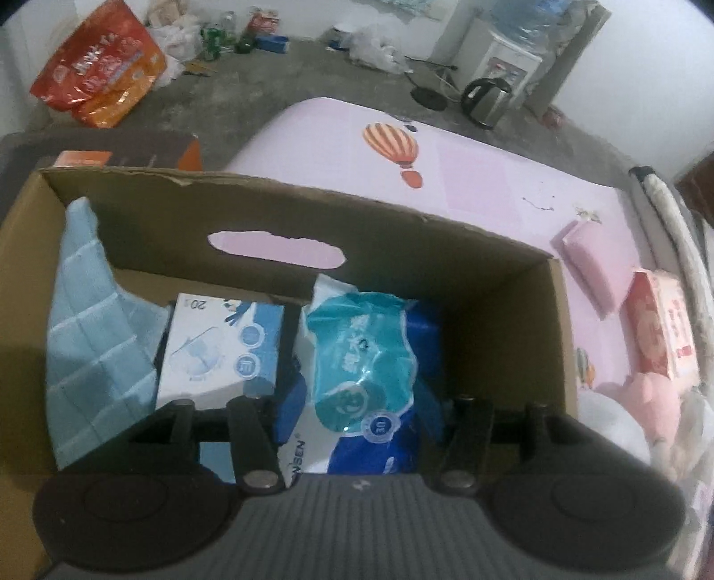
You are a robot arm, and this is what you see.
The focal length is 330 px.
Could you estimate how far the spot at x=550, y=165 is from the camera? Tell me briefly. Close to 121.1 centimetres.
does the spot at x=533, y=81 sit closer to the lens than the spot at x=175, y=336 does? no
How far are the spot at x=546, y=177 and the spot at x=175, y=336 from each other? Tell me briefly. approx 46.6 centimetres
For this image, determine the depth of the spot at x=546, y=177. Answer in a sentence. The camera is 38.8 centimetres from the spot at x=546, y=177.
